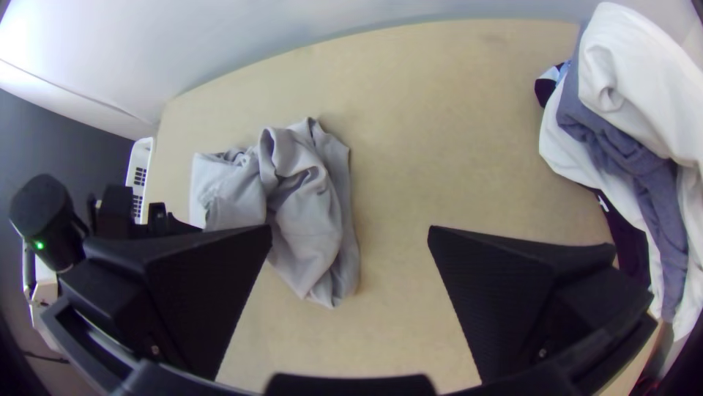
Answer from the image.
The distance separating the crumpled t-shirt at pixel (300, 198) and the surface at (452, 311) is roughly 0.210 metres.
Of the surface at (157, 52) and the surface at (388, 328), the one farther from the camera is the surface at (157, 52).
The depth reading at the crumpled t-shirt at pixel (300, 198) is 0.268 metres.
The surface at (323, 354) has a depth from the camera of 0.272 metres.
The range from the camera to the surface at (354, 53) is 0.351 metres.
